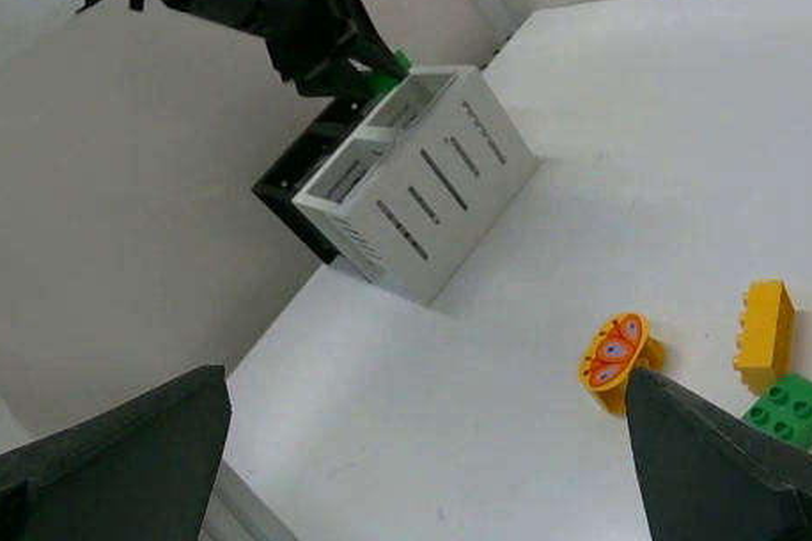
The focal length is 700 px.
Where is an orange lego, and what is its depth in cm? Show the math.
Position in the image: (623, 344)
Endpoints: (592, 395), (648, 326)
Apparent size = sqrt((648 - 592)^2 + (395 - 326)^2) = 89 px
Actual size: about 5.9 cm
Distance = focal length * actual size / apparent size = 700 * 5.9 / 89 = 46.4 cm
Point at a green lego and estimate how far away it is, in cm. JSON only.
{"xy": [796, 414], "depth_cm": 37.4}
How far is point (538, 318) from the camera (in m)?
0.57
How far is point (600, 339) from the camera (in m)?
0.47
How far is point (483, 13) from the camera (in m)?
0.98
